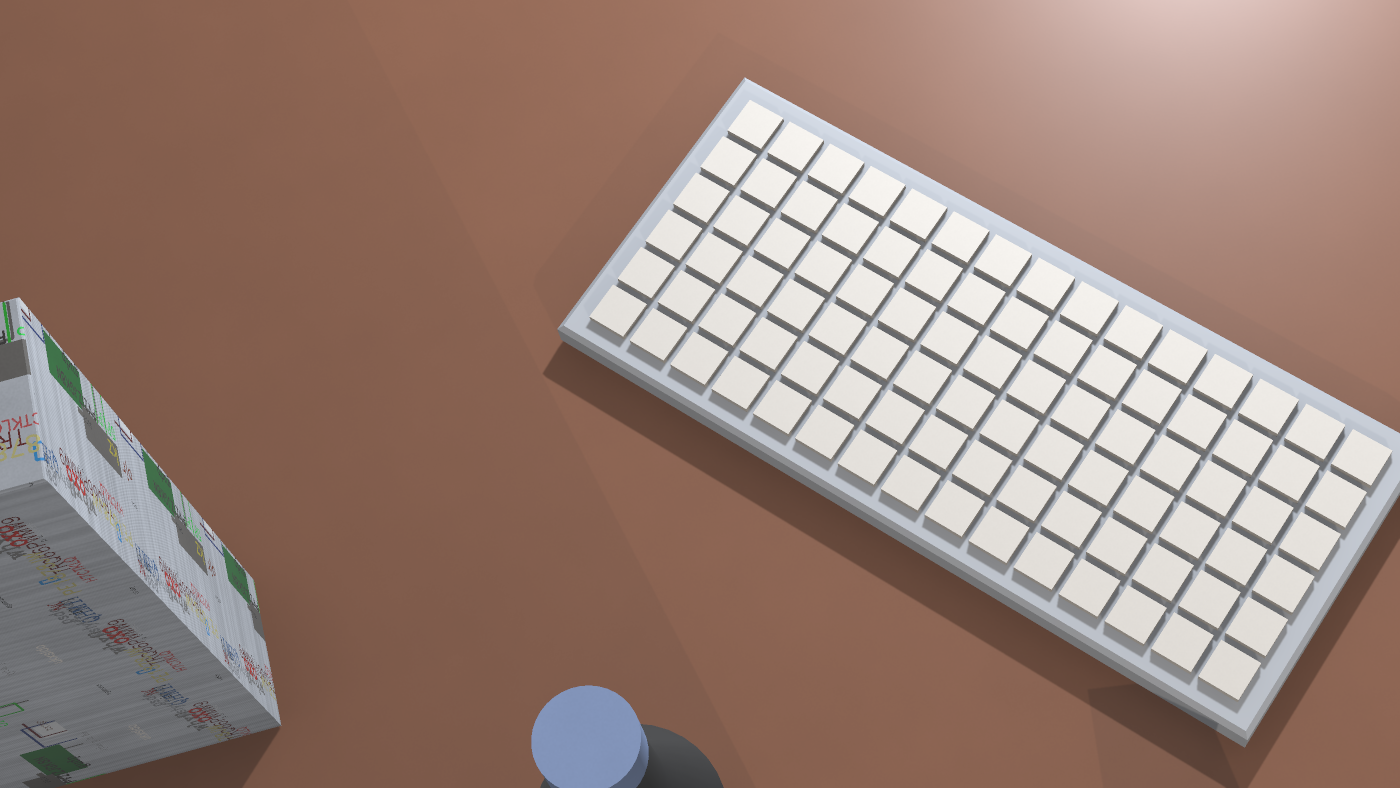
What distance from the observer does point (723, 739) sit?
912 mm

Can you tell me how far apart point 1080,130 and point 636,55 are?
18.3 cm

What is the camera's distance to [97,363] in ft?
3.276

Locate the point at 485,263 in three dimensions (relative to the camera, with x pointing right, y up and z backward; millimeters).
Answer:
(-85, 52, -998)

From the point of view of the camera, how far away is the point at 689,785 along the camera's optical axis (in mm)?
740

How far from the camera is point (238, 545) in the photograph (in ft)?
3.155

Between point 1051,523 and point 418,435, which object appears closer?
point 1051,523

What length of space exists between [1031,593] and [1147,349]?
10.5cm

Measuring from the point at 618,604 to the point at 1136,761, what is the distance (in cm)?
19.8

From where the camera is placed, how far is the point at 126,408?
0.989 metres

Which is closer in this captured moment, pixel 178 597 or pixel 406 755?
pixel 178 597

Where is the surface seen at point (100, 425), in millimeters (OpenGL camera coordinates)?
(-186, -10, -778)

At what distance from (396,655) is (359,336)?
5.25 inches

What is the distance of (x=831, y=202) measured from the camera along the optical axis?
3.194ft

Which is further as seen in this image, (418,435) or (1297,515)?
(418,435)

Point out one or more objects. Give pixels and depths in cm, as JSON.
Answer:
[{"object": "keyboard", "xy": [996, 405], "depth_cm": 93.7}]

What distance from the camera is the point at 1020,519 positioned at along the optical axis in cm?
91.8

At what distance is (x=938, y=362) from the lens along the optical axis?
0.946 m
